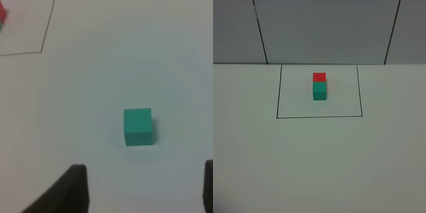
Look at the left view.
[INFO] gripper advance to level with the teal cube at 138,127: 8.1 in
